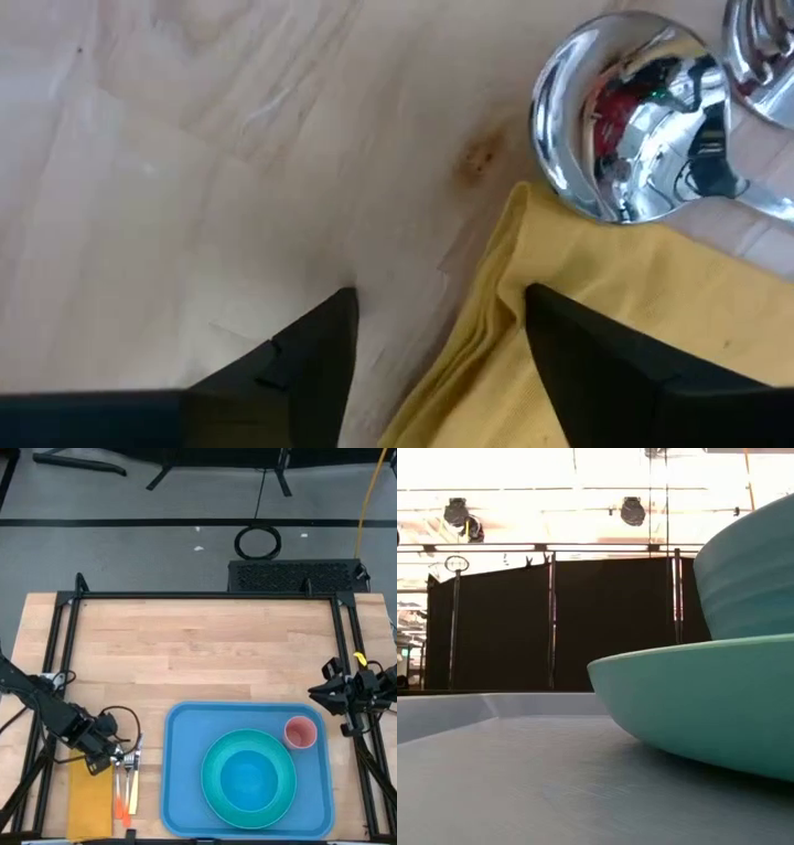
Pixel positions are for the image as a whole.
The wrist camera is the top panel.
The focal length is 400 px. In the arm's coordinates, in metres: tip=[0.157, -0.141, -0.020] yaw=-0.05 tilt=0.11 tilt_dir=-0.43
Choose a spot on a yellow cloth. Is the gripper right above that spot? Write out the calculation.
Yellow cloth: at (630, 278)
Going straight down, the gripper lands at: (437, 299)
Error right in the picture ≈ 0.048 m
Error up in the picture ≈ 0.009 m
Picture right, in the arm's axes = (cos(yaw), sin(yaw)) = (cos(-0.05), sin(-0.05)) = (0.999, -0.050)
Picture up, in the arm's axes = (-sin(yaw), cos(yaw)) = (0.050, 0.999)
Move = error right × picture right + error up × picture up = 0.048 × (0.999, -0.050) + 0.009 × (0.050, 0.999) = (0.048, 0.007) m
Goal = tip + move = (0.157, -0.141) + (0.048, 0.007) = (0.205, -0.134) m
Length of the move = √(0.048² + 0.007²) = 0.049 m
Lined up (within 0.02 m)? 0.049 ≥ 0.02, so no
